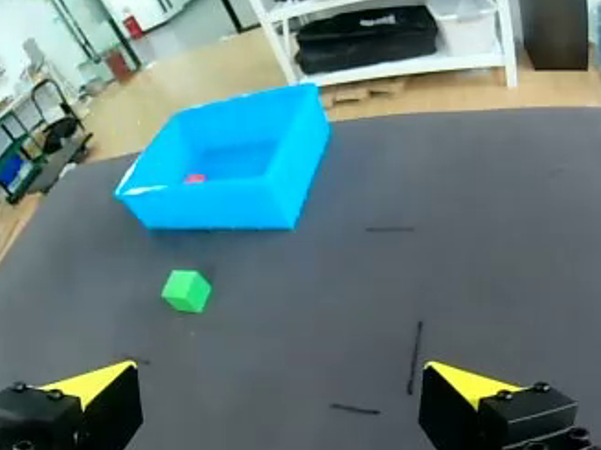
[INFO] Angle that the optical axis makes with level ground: 43 degrees
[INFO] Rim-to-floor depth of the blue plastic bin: 7.1cm
